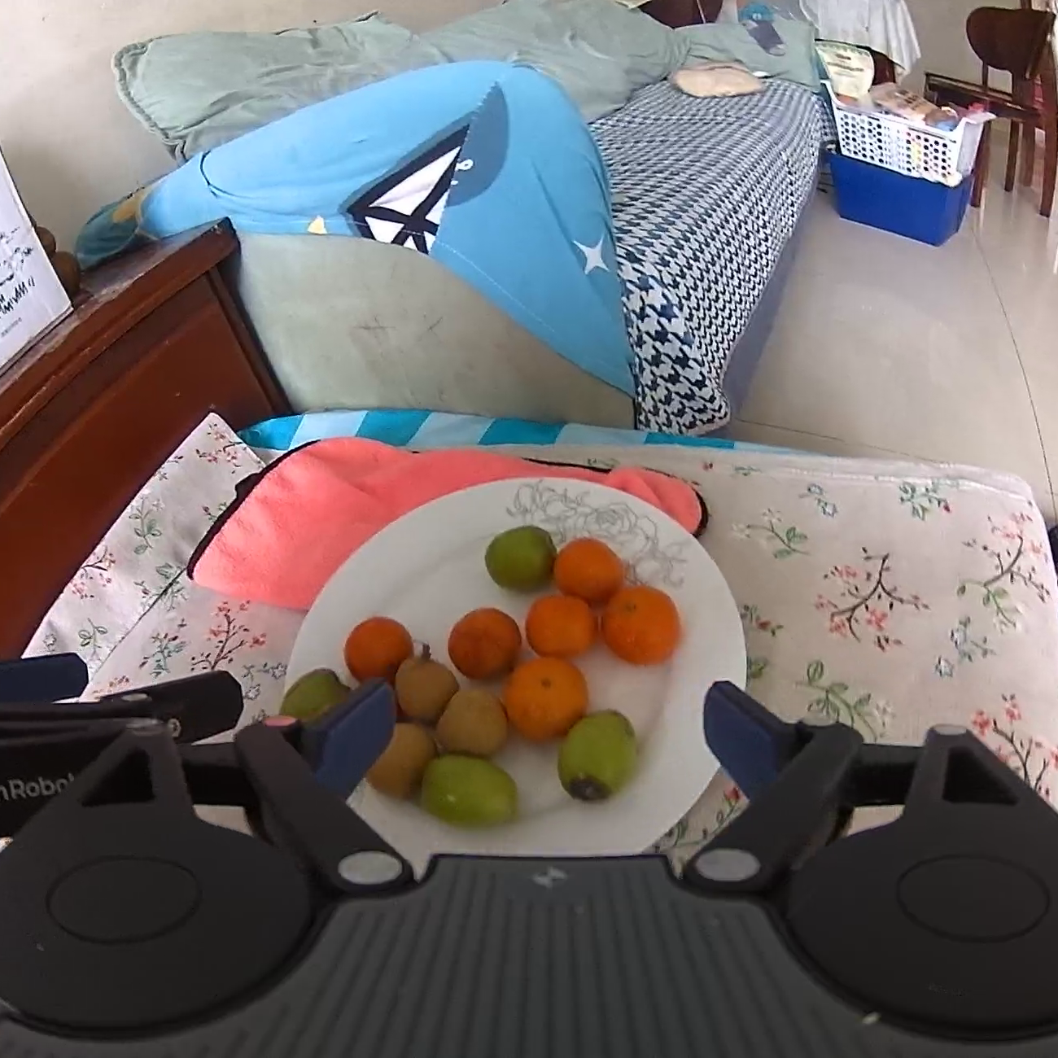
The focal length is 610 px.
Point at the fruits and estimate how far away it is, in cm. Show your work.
Position in the image: (547, 651)
Edge pixels: (525, 622), (597, 631)
Size in the image = sqrt((597 - 525)^2 + (631 - 622)^2) = 73 px
True size ≈ 3.0 cm
Distance from the camera = focal length * true size / size in the image = 610 * 3.0 / 73 = 25.1 cm
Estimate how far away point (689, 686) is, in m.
0.235
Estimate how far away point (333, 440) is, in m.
0.389
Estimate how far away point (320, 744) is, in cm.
9.6
